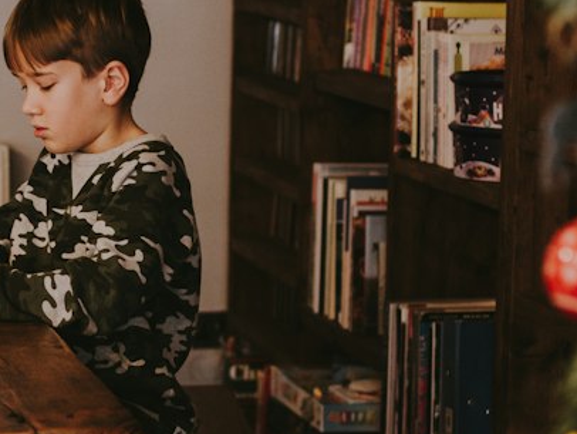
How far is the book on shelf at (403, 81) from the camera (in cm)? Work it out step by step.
Opposite edges: (405, 5), (405, 154)
Physical size: about 27.0 cm
Size in the image = 154 - 5 = 149 px
Focal length: about 1740 px
Depth = focal length * physical size / size in the image = 1740 * 27.0 / 149 = 315.3 cm
